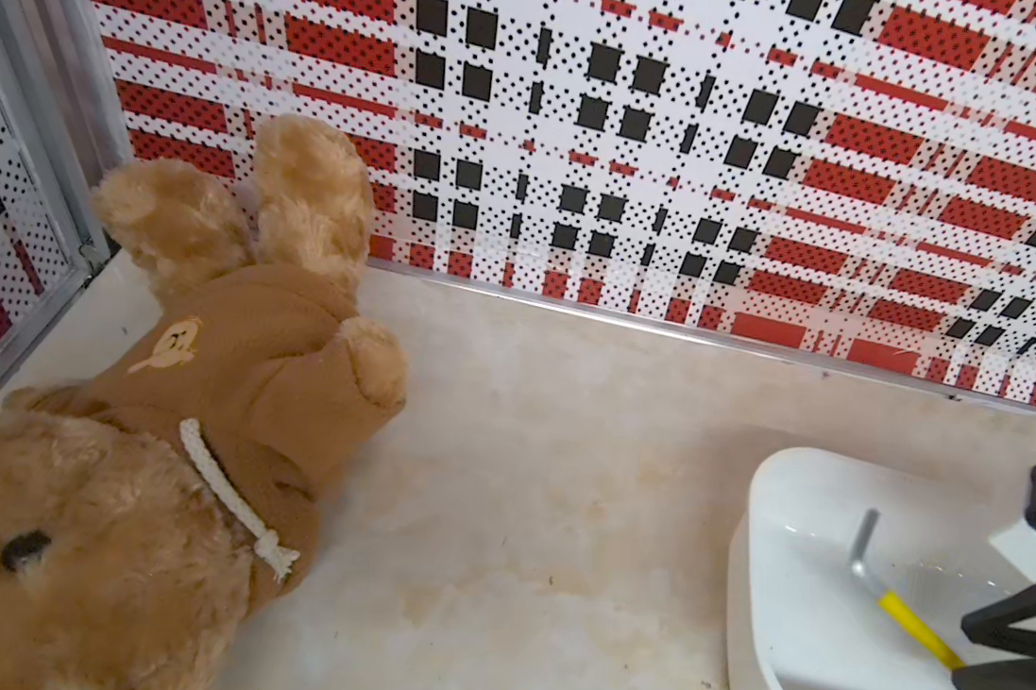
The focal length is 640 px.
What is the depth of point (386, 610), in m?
0.331
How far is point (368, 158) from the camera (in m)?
0.471
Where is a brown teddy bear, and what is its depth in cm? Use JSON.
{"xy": [116, 510], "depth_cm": 23.3}
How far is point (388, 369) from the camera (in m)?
0.271
